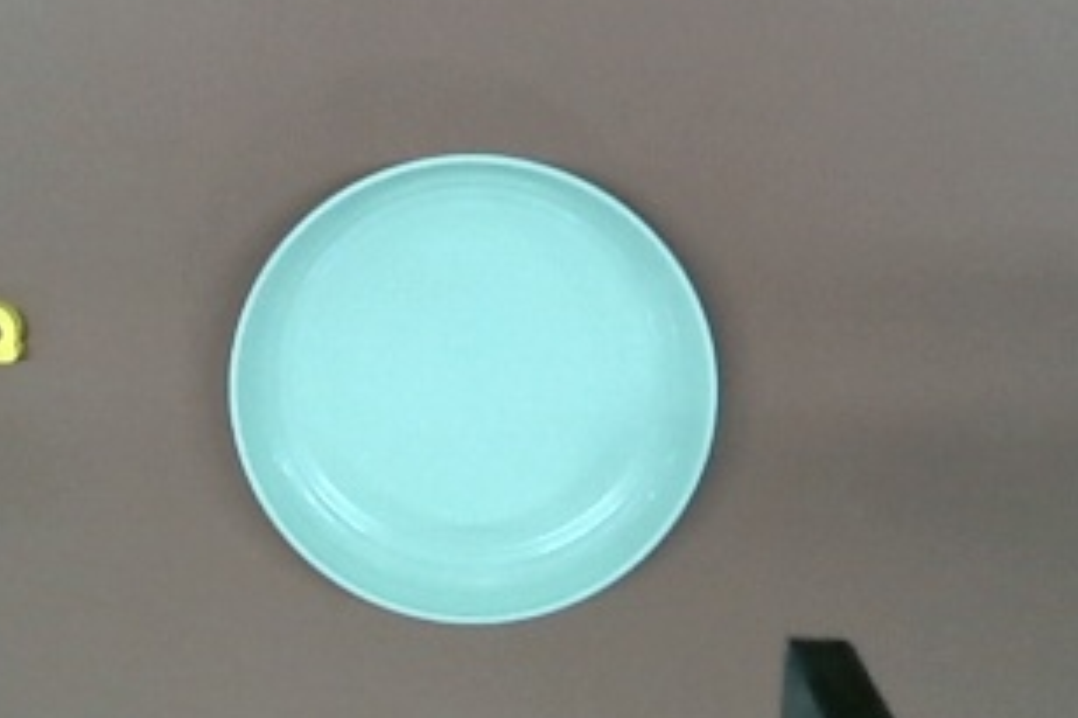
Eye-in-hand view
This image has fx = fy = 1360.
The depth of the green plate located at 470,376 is 22.5 in.
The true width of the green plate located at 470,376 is 7.8 in.
